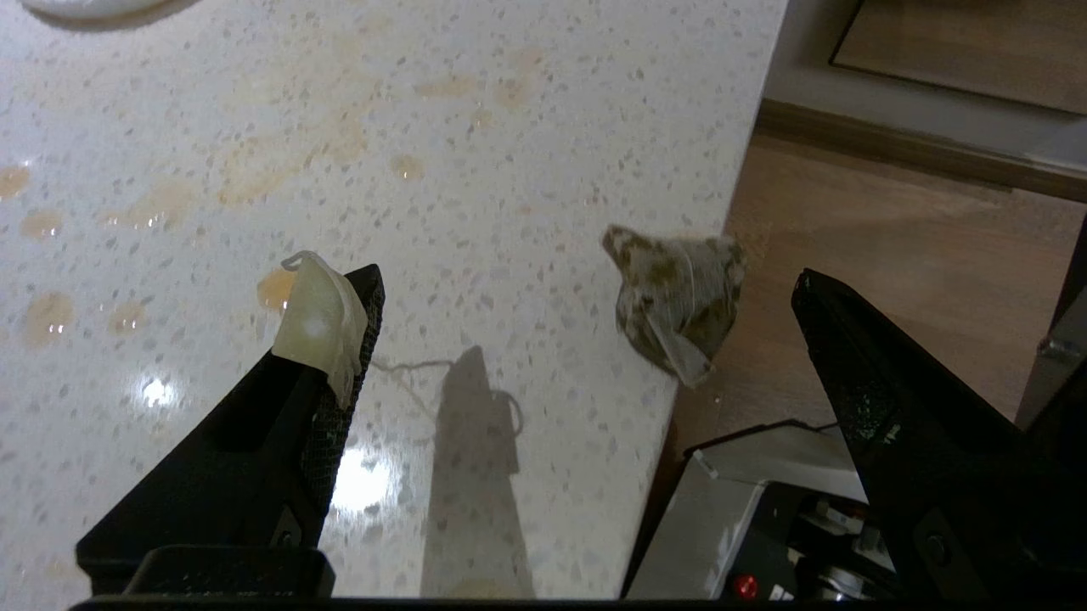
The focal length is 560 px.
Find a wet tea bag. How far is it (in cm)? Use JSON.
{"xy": [675, 297], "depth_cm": 13.1}
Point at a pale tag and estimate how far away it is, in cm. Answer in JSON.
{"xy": [321, 318], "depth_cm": 9.3}
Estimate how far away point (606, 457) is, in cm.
14.3
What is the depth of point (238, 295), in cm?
16.6
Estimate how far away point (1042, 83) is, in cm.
126.2
